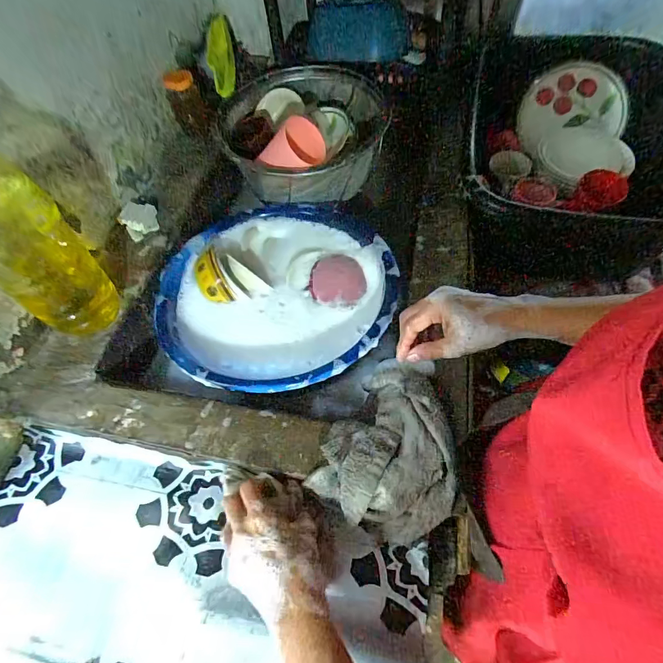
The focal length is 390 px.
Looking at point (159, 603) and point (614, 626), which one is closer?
point (614, 626)

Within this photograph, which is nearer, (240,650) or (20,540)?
(240,650)

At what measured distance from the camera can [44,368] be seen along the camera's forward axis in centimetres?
51.3

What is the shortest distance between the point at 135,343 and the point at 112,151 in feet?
1.138

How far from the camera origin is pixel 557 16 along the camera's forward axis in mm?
780

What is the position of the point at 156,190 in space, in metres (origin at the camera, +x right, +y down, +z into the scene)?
(-0.333, -0.268, 0.738)

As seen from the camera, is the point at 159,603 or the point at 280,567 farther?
the point at 159,603

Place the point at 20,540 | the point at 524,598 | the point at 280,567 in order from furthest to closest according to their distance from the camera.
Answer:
the point at 20,540 > the point at 280,567 > the point at 524,598

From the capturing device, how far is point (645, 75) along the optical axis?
832mm

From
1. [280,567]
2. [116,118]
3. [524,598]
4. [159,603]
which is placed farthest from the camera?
[116,118]

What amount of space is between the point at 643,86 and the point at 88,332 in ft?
3.860

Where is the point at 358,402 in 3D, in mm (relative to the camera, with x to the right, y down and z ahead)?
(39, 102, 556)

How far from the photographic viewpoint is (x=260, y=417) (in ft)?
1.564

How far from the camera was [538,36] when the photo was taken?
81.4 cm

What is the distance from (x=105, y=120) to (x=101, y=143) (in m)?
0.041

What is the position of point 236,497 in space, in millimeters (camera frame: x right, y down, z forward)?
(-100, 175, 409)

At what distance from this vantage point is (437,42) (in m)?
0.813

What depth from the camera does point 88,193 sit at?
59.7cm

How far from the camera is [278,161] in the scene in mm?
646

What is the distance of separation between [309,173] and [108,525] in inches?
22.18

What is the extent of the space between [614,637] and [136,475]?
19.35 inches

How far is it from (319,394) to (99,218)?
44.7 cm

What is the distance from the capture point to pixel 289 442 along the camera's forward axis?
0.451 metres
